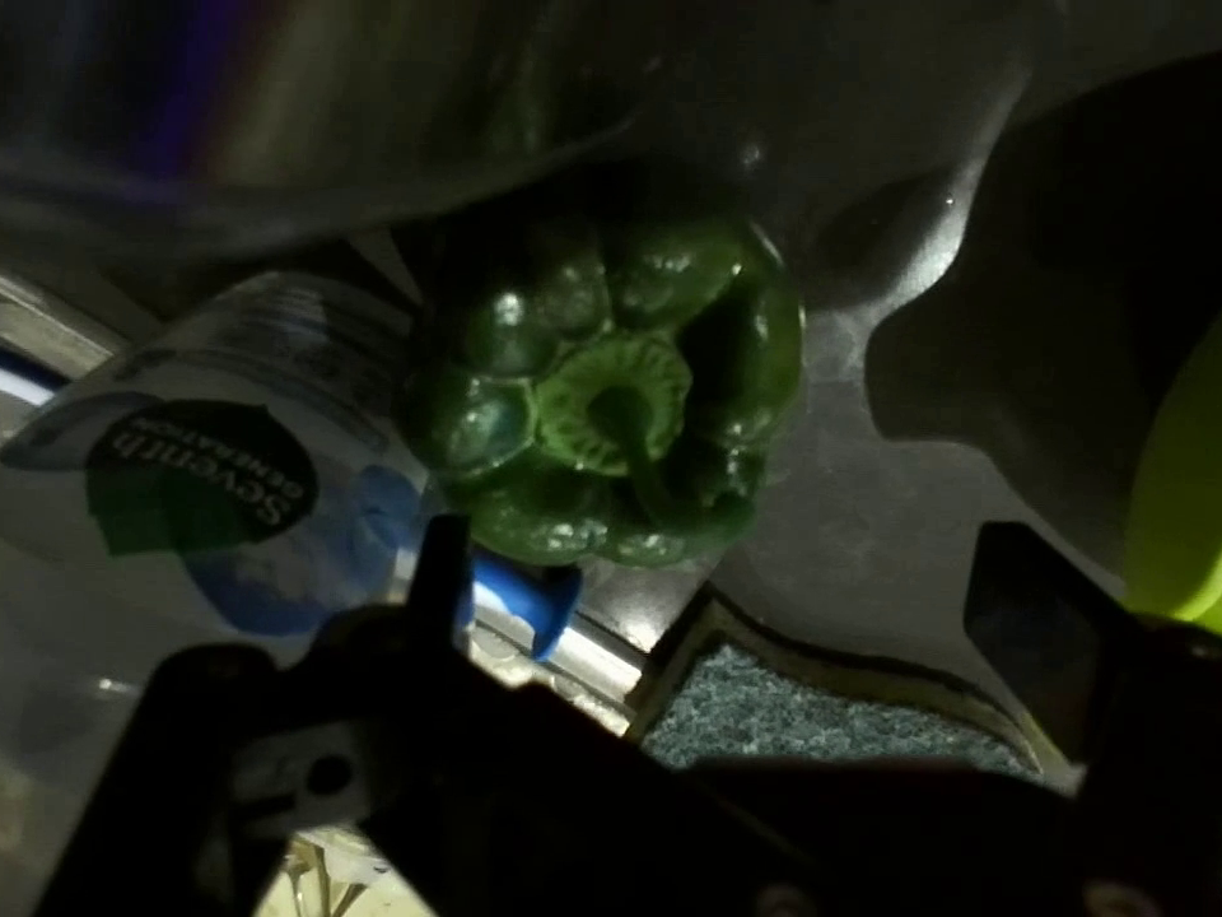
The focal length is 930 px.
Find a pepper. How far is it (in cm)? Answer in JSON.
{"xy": [601, 390], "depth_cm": 17.4}
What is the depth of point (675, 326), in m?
0.172
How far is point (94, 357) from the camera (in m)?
0.280
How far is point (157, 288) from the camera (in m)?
0.272
